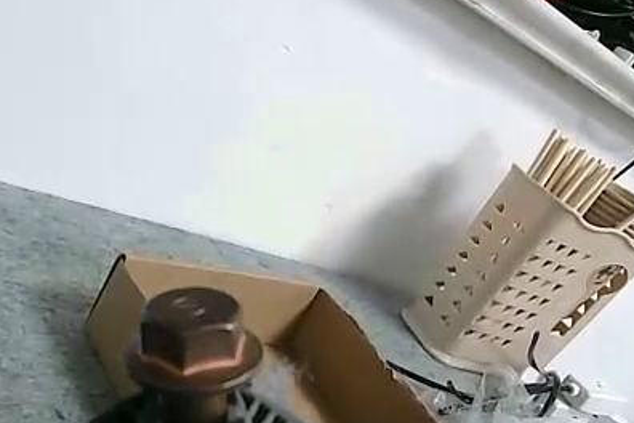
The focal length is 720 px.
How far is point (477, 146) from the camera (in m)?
0.633
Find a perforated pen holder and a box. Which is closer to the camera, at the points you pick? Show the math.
Perforated pen holder: pixel (532, 266), depth ≈ 55.9 cm
Box: pixel (343, 390), depth ≈ 44.7 cm
Comparison: 44.7 < 55.9
Closer: box
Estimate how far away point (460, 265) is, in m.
0.607
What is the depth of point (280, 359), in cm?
47.4
